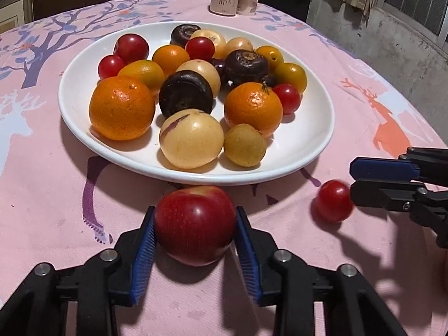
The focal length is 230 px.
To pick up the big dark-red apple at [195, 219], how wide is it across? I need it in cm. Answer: ~3.7 centimetres.
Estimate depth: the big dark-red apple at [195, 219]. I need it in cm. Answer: ~9.1 centimetres.
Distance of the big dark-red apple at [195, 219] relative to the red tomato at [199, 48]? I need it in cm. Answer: ~17.6 centimetres.
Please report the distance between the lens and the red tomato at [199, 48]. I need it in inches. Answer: ~8.1 inches.
